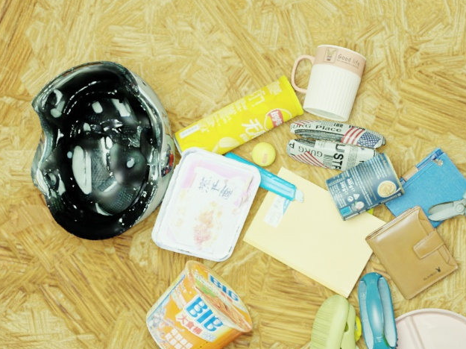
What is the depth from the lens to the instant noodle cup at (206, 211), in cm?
111.7
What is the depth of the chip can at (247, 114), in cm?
114.0
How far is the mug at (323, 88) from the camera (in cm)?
113.6
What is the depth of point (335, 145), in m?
1.110
